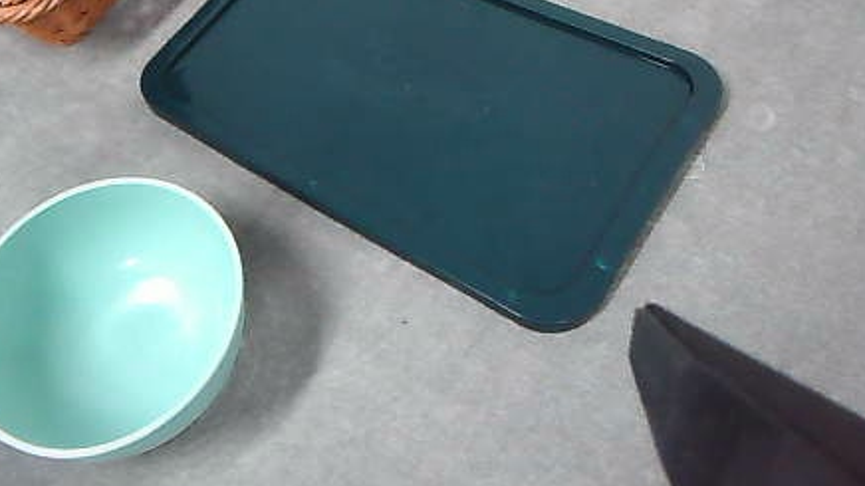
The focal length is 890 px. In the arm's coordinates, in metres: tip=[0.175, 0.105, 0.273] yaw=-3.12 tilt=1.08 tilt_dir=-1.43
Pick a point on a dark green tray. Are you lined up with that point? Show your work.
Dark green tray: at (433, 112)
Spot straight below the gripper: below the picture
Offset right in the picture ≈ 0.015 m
Offset up in the picture ≈ 0.234 m
Picture right, in the arm's axes = (cos(yaw), sin(yaw)) = (cos(-3.12), sin(-3.12)) = (-1.000, -0.022)
Picture up, in the arm's axes = (-sin(yaw), cos(yaw)) = (0.022, -1.000)
Move = offset right × picture right + offset up × picture up = 0.015 × (-1.000, -0.022) + 0.234 × (0.022, -1.000) = (-0.010, -0.234) m
Goal = tip + move = (0.175, 0.105) + (-0.010, -0.234) = (0.165, -0.129) m
Length of the move = √((-0.010)² + (-0.234)²) = 0.234 m
Lined up (within 0.02 m)? 0.234 ≥ 0.02, so no
